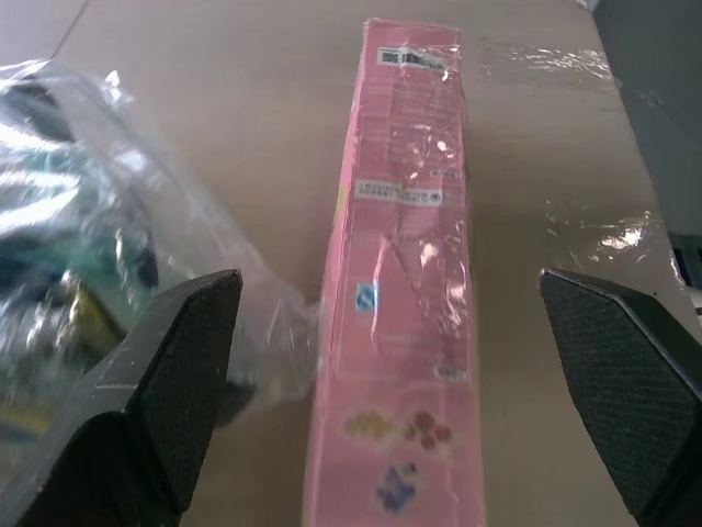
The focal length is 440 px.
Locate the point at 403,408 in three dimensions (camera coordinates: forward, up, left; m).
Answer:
(0.119, -0.040, -0.014)

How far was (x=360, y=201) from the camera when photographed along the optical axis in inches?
5.97

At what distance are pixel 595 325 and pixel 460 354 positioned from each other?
0.05 m

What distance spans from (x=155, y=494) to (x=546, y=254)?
0.625ft

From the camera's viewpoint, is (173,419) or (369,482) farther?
(369,482)

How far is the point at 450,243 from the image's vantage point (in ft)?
0.47

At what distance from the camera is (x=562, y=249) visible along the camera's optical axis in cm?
20.7

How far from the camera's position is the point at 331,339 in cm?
12.8

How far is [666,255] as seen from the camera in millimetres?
210

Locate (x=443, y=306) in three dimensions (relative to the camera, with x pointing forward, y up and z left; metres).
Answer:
(0.132, -0.013, -0.028)

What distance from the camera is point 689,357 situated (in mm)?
63

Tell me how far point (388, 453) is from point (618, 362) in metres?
0.06

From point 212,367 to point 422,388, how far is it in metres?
0.06

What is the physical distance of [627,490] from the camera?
0.07 m

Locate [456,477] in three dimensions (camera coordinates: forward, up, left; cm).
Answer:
(11.1, -5.5, -2.7)

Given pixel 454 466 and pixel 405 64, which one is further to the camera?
pixel 405 64

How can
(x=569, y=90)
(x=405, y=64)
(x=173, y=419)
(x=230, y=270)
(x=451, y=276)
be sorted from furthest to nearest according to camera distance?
(x=569, y=90) → (x=405, y=64) → (x=451, y=276) → (x=230, y=270) → (x=173, y=419)

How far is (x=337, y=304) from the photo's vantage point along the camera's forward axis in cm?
13.2

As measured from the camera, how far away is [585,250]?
0.21 meters

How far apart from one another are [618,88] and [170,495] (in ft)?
1.09

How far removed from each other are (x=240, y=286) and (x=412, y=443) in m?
0.06

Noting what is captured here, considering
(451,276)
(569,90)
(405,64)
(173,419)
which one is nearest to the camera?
(173,419)
